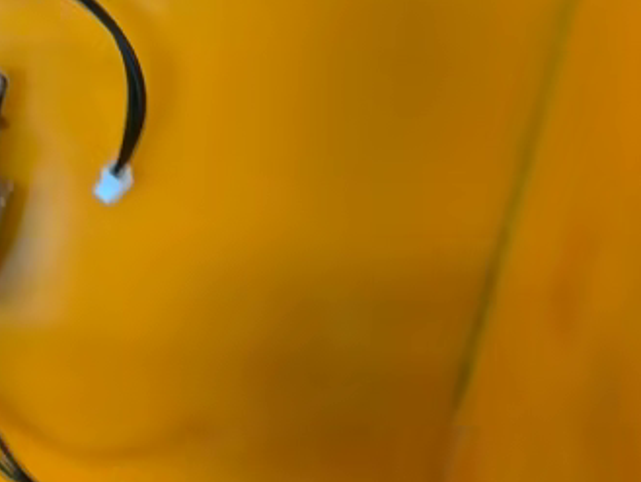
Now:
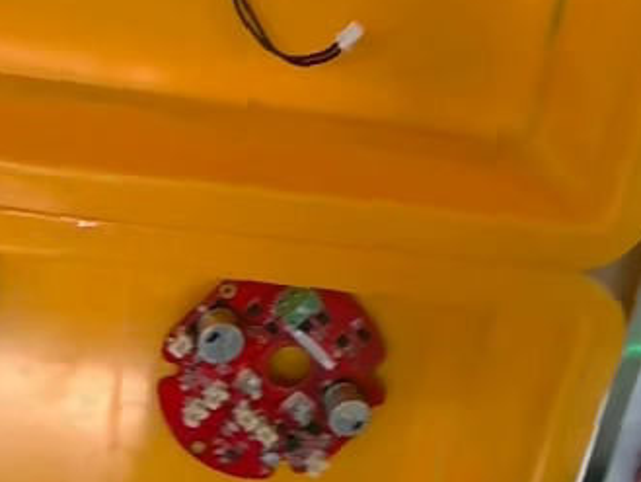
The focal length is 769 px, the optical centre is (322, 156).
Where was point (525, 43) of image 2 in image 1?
[415, 418]
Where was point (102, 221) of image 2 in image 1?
out of view
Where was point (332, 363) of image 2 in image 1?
out of view
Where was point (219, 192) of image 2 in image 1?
out of view
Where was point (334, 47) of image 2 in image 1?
out of view
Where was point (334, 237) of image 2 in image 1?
out of view
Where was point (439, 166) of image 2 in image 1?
out of view
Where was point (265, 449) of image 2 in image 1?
out of view
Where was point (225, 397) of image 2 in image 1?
out of view
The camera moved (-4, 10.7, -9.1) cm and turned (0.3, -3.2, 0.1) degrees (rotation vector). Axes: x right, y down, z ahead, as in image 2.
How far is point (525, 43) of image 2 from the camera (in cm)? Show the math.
Same point in image 1: (415, 418)
Lens distortion: small
Corrected for the turn = (415, 418) rotated by (-0.3, 3.2, -0.1) degrees = (460, 425)
Shift in y = 425 − 43 = 382 px
Pixels from centre = 425 − 156 = 269 px
Depth = (focal length × move down − pixels from centre × move ahead) / shift = (769 × 10.7 − 269 × (-9.1)) / 382 = (8228.3 − (-2447.9)) / 382 = 10676.2 / 382 = 27.9 cm
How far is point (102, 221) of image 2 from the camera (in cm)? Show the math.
Same point in image 1: out of view, so can't triangulate
Depth by eye ≈ 22.1 cm
